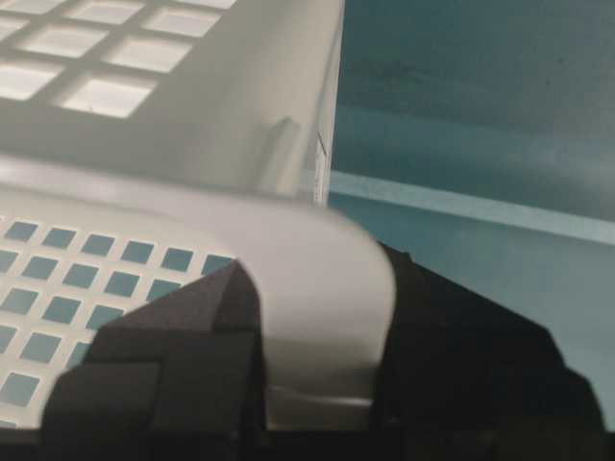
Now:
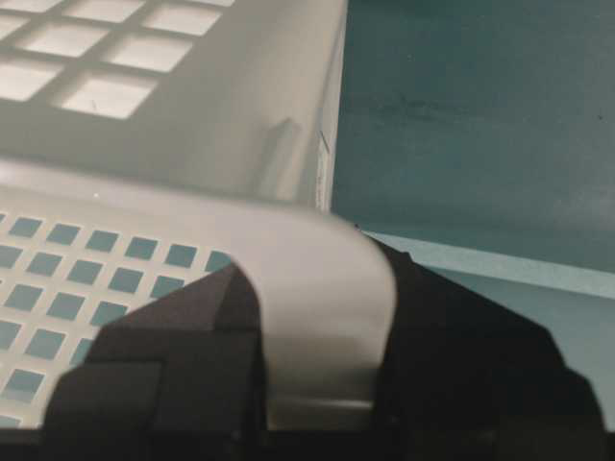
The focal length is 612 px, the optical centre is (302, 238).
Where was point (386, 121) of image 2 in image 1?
[382, 83]
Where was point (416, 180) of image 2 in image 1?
[405, 133]
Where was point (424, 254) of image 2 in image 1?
[409, 197]
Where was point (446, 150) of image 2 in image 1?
[429, 108]
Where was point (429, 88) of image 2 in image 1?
[416, 57]
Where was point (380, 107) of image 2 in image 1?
[377, 71]
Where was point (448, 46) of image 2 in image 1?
[432, 23]
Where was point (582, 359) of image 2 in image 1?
[536, 288]
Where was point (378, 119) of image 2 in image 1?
[375, 82]
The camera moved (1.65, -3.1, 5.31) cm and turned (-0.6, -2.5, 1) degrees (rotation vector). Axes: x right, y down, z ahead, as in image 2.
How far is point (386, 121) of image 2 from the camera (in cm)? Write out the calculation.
In image 1: (382, 83)
Lens distortion: small
Corrected for the turn = (382, 83) rotated by (0.6, 2.5, -1) degrees = (407, 73)
Shift in y = 73 - 121 = -48 px
Pixels from centre = 73 - 238 = -165 px
Depth = (focal length * move down - pixels from centre * move ahead) / shift = (612 * (-3.1) - (-165) * 5.31) / (-48) = (-1897.2 - (-876.15)) / (-48) = -1021.05 / (-48) = 21.3 cm
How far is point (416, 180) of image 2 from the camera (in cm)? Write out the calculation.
In image 1: (405, 133)
Lens distortion: small
Corrected for the turn = (405, 133) rotated by (0.6, 2.5, -1) degrees = (431, 123)
Shift in y = 123 - 180 = -57 px
Pixels from centre = 123 - 238 = -115 px
Depth = (focal length * move down - pixels from centre * move ahead) / shift = (612 * (-3.1) - (-115) * 5.31) / (-57) = (-1897.2 - (-610.65)) / (-57) = -1286.55 / (-57) = 22.6 cm
